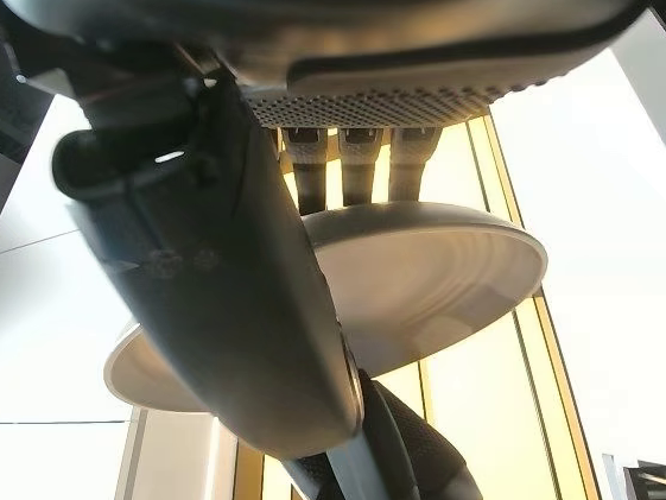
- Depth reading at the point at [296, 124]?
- Somewhere near 82 mm.
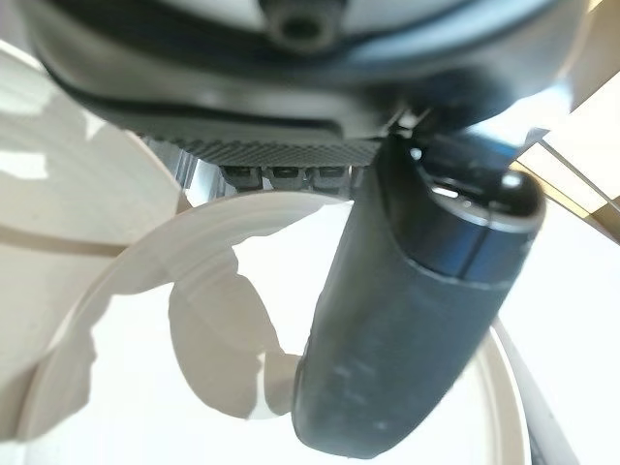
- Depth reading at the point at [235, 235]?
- Somewhere near 137 mm.
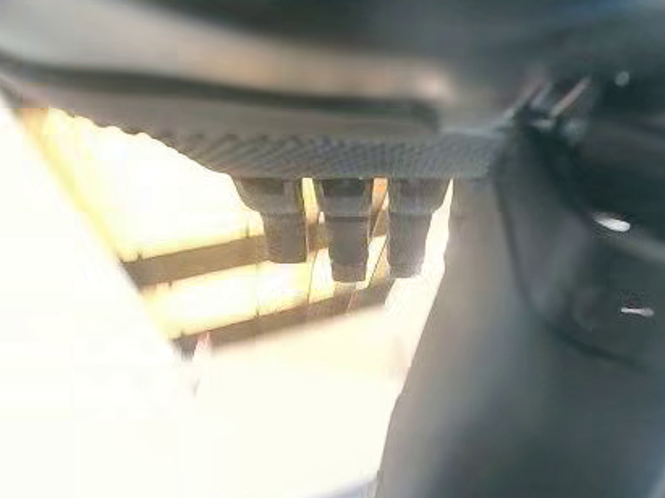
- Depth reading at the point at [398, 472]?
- Somewhere near 66 mm.
